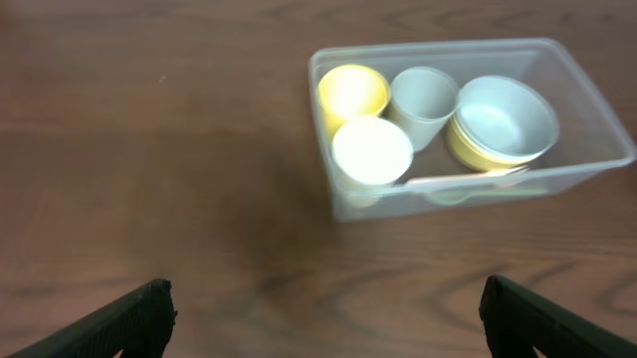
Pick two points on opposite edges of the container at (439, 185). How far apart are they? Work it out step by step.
Physical span ≈ 19.5 cm
Edge pixels: (464, 41), (481, 203)
Apparent span = √((481 − 464)² + (203 − 41)²) = 163 px
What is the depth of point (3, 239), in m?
0.343
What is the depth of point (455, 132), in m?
0.387
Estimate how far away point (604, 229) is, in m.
0.389
